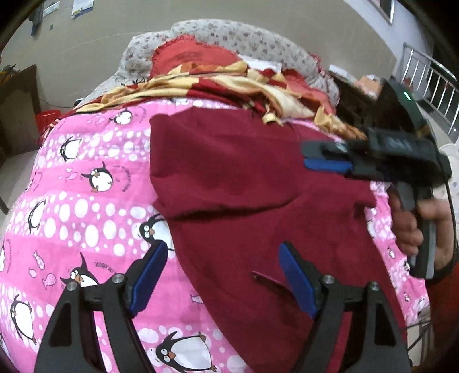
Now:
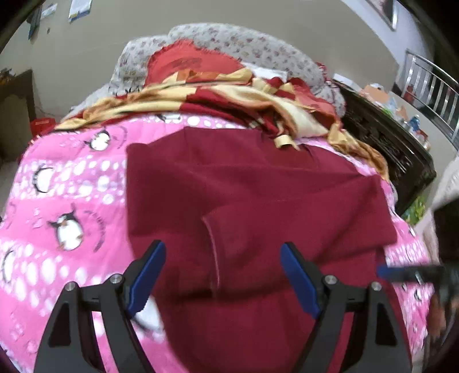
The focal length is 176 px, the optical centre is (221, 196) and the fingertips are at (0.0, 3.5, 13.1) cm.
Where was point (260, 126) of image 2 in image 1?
[251, 107]
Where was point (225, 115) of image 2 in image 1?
[223, 99]
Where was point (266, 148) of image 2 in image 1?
[255, 123]
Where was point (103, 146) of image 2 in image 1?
[126, 121]
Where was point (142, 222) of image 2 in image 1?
[162, 167]
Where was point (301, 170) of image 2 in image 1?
[282, 138]
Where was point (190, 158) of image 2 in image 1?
[196, 128]
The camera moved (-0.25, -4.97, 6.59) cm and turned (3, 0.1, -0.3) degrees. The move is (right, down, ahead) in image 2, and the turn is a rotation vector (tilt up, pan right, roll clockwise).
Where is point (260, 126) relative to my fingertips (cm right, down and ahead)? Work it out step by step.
Match in image 1: (251, 107)
Lens distortion: too large to triangulate
Depth: about 28.3 cm
Right of the camera: about 6.6 cm
Down from the camera: about -12.1 cm
Offset = (right, down, depth) - fingertips = (6.6, -12.1, 28.3) - (0.0, 3.5, 13.1) = (6.6, -15.6, 15.2) cm
If I closed now, would that point be between the fingertips? no
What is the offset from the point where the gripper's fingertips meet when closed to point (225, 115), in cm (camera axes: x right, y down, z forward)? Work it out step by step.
Match in image 1: (223, 99)
Lens distortion: too large to triangulate
Depth: about 28.2 cm
Right of the camera: about 0.7 cm
Down from the camera: about -14.0 cm
Offset = (right, down, depth) - fingertips = (0.7, -14.0, 28.2) - (0.0, 3.5, 13.1) = (0.7, -17.5, 15.1) cm
If I closed now, would that point be between the fingertips? no
